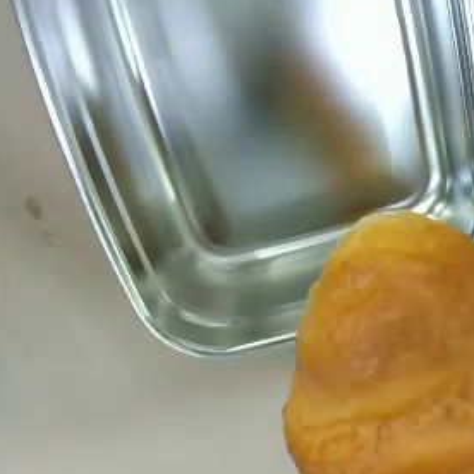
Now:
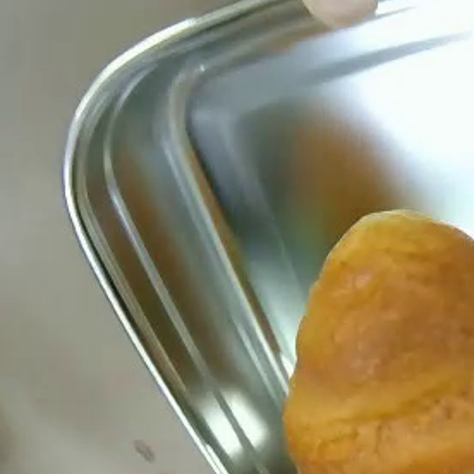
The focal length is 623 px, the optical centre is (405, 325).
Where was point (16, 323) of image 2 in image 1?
out of view
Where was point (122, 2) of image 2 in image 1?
out of view
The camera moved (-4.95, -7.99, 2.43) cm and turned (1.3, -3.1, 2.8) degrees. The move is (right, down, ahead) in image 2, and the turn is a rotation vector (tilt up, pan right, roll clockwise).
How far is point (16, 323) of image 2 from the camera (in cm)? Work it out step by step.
In image 1: out of view, so can't triangulate
Depth ≈ 17.3 cm
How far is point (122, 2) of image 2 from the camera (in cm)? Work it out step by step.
In image 1: out of view, so can't triangulate
Depth ≈ 13.0 cm
